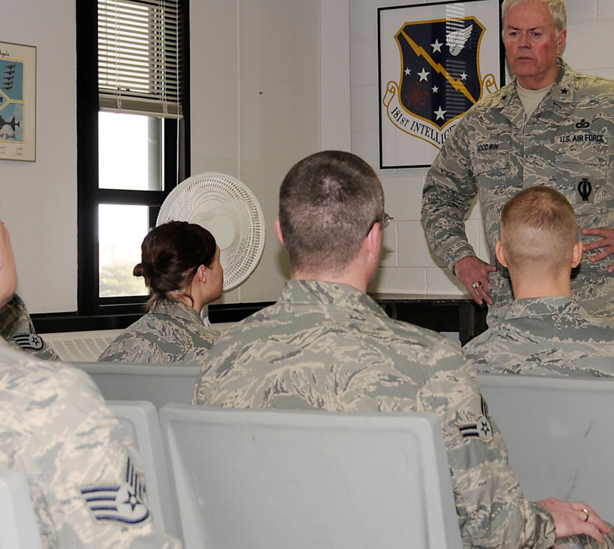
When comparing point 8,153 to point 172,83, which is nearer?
point 8,153

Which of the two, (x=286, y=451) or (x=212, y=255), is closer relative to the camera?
(x=286, y=451)

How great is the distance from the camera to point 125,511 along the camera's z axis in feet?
3.29

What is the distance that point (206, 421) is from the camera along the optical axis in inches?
53.3

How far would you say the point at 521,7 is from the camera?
348cm

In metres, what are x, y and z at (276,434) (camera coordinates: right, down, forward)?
(-0.04, 0.22, 1.32)

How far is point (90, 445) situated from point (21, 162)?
10.6 feet

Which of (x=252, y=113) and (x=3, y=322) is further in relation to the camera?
(x=252, y=113)

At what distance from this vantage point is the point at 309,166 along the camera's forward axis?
1.66 metres

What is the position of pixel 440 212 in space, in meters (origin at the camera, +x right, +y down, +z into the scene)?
(0.56, -0.26, 3.94)

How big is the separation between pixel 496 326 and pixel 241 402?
0.81m

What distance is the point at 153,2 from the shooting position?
4.58 metres

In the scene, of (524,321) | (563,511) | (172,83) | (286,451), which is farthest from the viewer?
(172,83)

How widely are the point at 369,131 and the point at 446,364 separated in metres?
4.02

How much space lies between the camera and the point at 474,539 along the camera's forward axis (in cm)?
141

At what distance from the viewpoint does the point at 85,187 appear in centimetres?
420

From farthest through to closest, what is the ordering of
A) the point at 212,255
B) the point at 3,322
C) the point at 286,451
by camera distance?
the point at 212,255 → the point at 3,322 → the point at 286,451

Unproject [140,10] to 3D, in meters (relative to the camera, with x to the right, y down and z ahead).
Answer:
(-0.80, -1.26, 4.51)

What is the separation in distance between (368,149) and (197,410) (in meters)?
4.08

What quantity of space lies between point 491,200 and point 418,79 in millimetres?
1736

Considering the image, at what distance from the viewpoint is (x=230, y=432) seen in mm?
1352

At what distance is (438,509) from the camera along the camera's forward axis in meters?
1.27

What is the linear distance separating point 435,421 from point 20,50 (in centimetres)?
325
